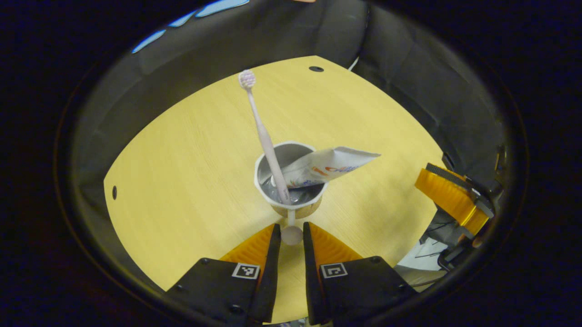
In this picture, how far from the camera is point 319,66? 51.7 cm
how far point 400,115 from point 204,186 68.6 cm
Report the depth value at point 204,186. 29.6 cm
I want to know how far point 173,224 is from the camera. 25.2 cm
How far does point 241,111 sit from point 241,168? 20.8 cm
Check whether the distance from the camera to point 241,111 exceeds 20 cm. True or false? true
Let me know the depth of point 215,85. 45.0 cm
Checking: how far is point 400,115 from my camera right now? 40.4 cm
